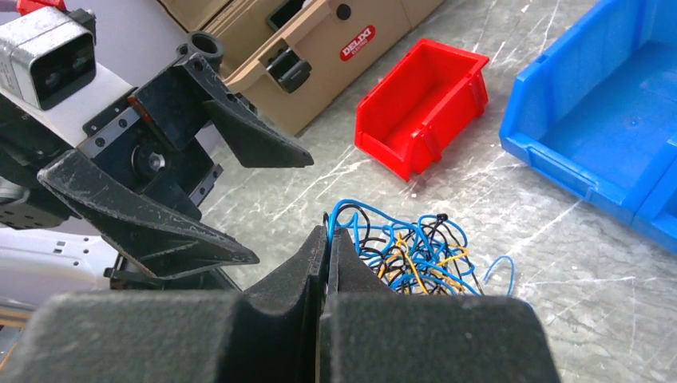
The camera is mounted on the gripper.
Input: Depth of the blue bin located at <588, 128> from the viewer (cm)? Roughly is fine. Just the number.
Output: 40
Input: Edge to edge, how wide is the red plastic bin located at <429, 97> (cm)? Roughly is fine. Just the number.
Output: 13
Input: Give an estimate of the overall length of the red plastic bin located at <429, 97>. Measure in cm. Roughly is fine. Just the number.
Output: 19
